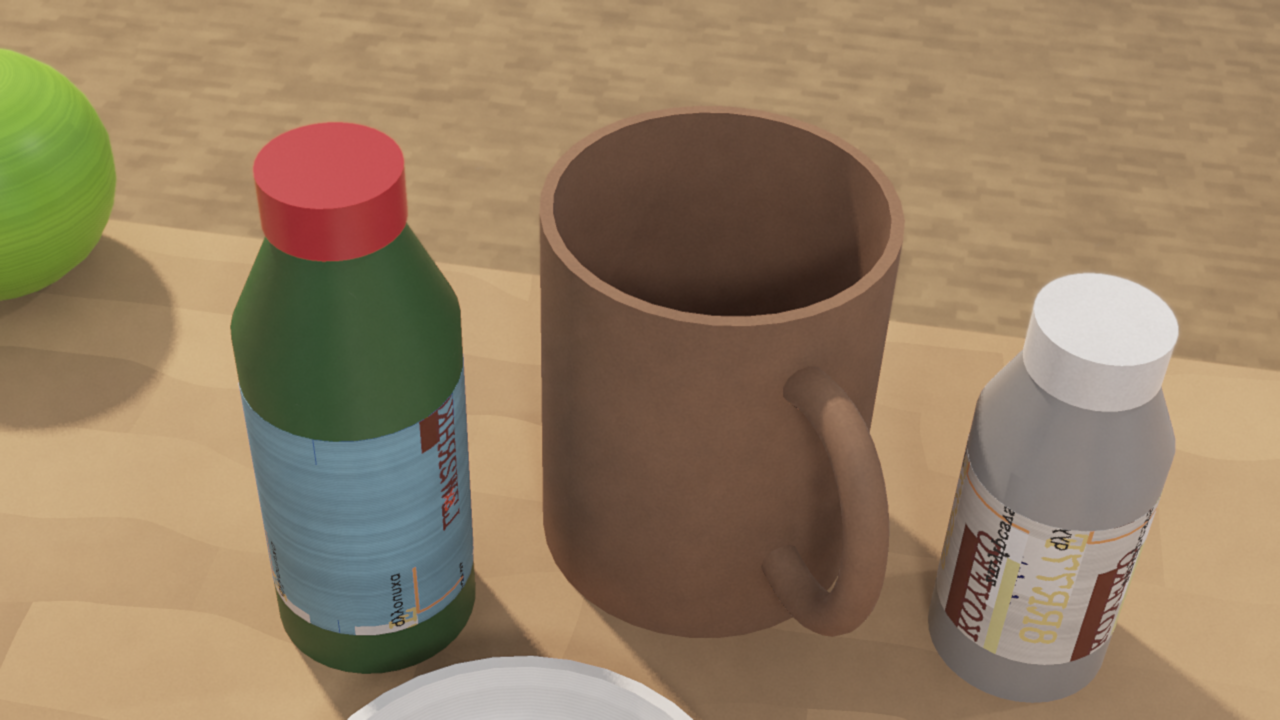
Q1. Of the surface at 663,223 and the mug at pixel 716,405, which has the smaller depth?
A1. The mug at pixel 716,405

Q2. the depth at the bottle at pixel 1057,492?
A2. 35.7 centimeters

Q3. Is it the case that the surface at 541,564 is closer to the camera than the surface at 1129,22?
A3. Yes

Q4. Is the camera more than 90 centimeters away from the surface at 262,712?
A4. No

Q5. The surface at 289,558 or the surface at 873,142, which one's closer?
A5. The surface at 289,558

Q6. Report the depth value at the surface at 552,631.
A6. 41.7 centimeters

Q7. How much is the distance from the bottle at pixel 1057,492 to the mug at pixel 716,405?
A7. 7.5 centimeters

